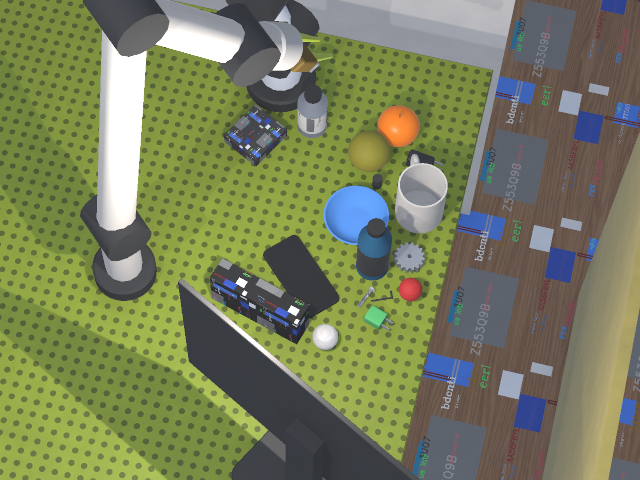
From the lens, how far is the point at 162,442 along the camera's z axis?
2.920m

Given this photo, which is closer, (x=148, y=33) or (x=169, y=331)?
(x=148, y=33)

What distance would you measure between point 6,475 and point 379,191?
2.607ft

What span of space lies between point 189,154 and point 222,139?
0.064 metres

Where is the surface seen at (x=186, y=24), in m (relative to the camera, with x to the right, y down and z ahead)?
(-0.179, -0.289, 2.417)

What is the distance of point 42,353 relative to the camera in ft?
9.781

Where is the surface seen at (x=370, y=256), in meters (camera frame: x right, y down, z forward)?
(0.083, 0.027, 2.959)

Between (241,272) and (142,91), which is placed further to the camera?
(241,272)

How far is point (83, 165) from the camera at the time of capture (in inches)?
123.17

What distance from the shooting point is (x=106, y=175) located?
8.819 ft

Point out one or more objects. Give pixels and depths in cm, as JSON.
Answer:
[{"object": "bowl", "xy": [353, 212], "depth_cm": 309.5}, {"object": "phone", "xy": [301, 274], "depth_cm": 304.0}]

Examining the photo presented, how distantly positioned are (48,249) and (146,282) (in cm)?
19.0

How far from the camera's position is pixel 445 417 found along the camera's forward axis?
3873 millimetres

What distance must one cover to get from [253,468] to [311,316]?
0.923 feet

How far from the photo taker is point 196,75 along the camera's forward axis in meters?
3.208

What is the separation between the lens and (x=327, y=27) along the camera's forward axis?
3498 mm

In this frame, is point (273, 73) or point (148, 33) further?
point (273, 73)

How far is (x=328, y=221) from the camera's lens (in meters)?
3.069
